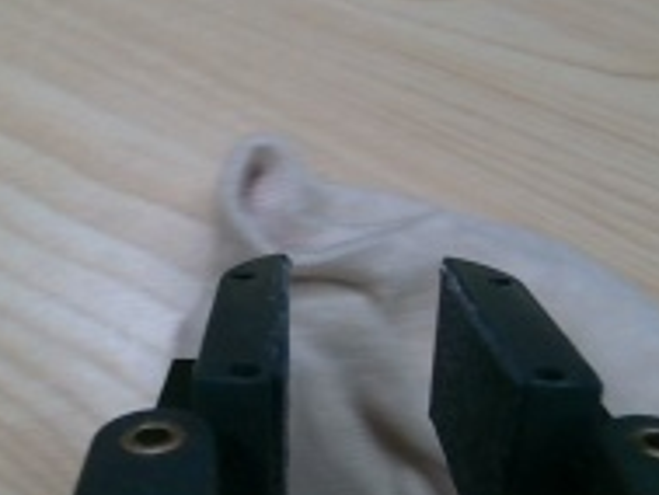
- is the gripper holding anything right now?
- It doesn't look like it's gripping anything; there's pale fabric just beyond the jaws.
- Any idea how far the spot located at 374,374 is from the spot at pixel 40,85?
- 11.7cm
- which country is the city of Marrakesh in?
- Morocco
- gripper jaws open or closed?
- open
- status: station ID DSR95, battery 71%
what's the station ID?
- DSR95
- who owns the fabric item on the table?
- can't tell from the photo
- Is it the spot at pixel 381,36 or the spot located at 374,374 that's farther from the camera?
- The spot at pixel 381,36
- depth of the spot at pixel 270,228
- 16.4cm
